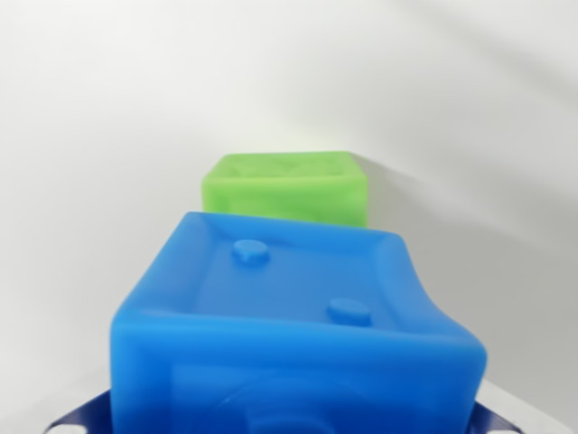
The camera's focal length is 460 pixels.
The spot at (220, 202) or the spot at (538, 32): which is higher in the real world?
spot at (220, 202)

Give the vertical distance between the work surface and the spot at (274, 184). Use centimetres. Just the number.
5.5

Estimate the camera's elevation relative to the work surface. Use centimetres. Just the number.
18.9

